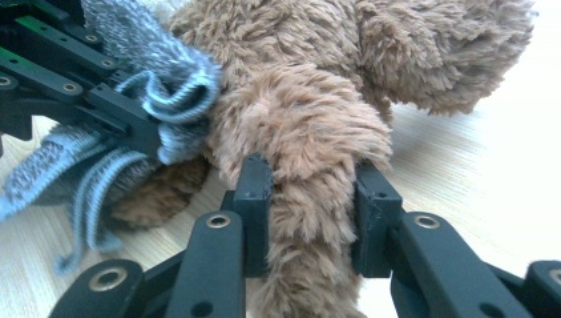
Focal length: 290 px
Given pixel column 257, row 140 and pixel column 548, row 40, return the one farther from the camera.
I'd go with pixel column 548, row 40.
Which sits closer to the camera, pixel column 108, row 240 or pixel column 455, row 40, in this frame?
Pixel column 455, row 40, I think.
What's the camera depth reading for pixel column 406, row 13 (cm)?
13.6 cm.
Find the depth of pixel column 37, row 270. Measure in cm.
Maybe 18.8 cm.
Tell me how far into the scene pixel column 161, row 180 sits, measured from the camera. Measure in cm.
The depth is 18.5 cm.
